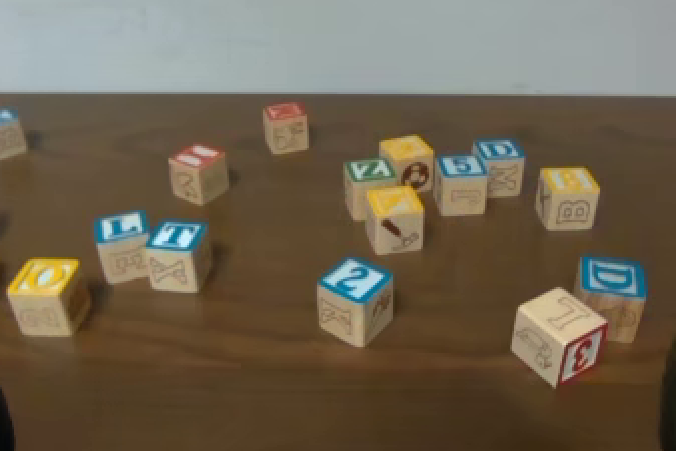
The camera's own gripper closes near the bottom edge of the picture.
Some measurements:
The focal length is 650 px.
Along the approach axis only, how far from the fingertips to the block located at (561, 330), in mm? 173mm
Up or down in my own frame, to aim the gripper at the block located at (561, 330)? down
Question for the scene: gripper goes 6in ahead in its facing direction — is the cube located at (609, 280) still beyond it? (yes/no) yes
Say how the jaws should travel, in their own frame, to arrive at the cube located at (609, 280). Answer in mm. 138mm to the right, 101mm down and 207mm forward
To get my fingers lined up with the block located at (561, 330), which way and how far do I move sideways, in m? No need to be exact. 0.10m to the right
